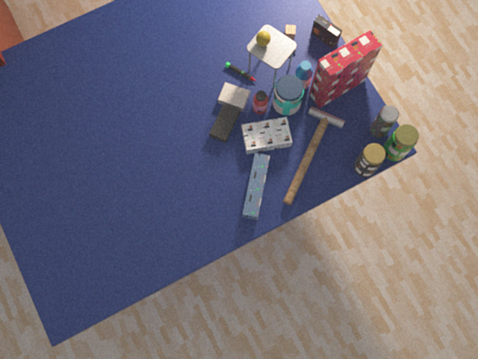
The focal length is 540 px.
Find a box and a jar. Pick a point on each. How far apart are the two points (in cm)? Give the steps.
Box: pixel (344, 68), depth ≈ 145.9 cm
Jar: pixel (287, 95), depth ≈ 154.7 cm
Difference in the image plane ≈ 15.7 cm
Depth difference = 154.7 - 145.9 = 8.8 cm
Straight-line distance = √(difference in the image plane² + depth difference²) = √(15.7² + 8.8²) = 18.0 cm
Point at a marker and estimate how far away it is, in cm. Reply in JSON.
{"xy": [240, 72], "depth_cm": 167.5}
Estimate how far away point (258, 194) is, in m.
1.544
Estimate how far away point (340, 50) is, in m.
1.469
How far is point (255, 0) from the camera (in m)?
1.762
